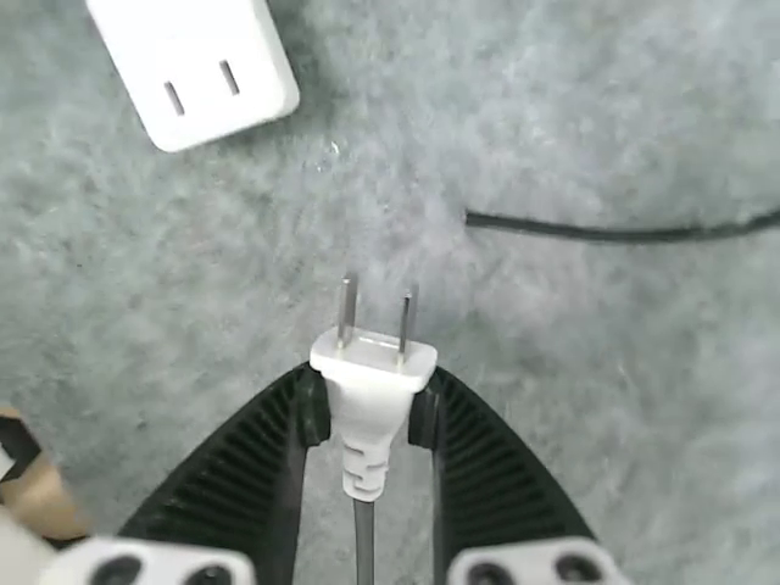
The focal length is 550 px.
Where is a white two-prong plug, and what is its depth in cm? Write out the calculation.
Location: (374, 372)
Edge pixels: (310, 361), (409, 404)
Size in the image = √((409 - 310)² + (404 - 361)²) = 108 px
Real size ≈ 2.5 cm
Depth = focal length · real size / size in the image = 550 · 2.5 / 108 = 12.7 cm
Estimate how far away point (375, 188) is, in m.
0.140
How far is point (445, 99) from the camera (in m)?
0.131
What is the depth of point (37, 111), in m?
0.129
